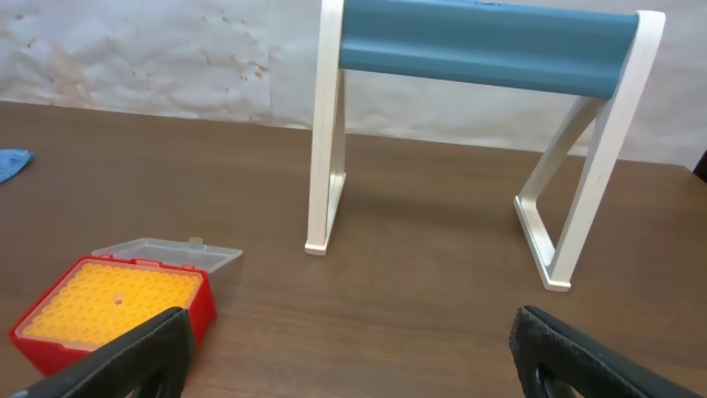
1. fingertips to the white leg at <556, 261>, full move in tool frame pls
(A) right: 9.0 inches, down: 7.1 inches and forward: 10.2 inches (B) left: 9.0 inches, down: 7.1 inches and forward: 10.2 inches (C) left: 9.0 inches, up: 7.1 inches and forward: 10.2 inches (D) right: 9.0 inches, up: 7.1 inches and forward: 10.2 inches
A
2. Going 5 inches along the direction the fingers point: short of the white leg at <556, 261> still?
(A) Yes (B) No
A
